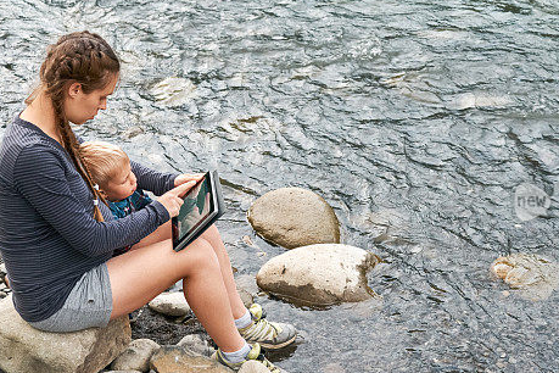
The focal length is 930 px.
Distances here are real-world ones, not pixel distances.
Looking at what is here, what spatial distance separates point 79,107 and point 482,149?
393cm

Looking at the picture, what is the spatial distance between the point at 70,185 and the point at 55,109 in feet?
1.12

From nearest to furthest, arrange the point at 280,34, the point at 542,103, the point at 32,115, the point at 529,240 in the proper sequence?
the point at 32,115
the point at 529,240
the point at 542,103
the point at 280,34

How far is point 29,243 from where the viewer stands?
4.22 meters

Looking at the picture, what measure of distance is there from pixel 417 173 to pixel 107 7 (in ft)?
14.5

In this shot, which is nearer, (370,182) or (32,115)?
(32,115)

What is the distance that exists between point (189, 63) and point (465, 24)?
2.69 metres

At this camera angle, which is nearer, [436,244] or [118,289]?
[118,289]

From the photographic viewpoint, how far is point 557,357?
514 cm

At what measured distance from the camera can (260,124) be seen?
25.4 feet

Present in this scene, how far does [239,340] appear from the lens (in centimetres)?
479

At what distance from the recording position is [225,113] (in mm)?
7928

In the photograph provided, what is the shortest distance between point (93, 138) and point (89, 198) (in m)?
3.58

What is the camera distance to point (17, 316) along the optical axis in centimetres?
449

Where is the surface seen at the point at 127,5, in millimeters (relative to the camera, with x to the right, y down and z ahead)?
(-1612, -1916, 9894)

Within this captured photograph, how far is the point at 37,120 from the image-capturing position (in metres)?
4.10

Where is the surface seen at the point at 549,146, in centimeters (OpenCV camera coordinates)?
(210, -31, 716)

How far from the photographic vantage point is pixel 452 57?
8.44 metres

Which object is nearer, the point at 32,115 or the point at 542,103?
the point at 32,115

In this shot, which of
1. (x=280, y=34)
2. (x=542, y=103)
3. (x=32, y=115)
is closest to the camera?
(x=32, y=115)

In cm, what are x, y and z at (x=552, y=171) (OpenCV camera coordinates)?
(204, -11, 689)

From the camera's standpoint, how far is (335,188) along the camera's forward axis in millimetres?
6861

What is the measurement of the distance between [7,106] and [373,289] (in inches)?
161
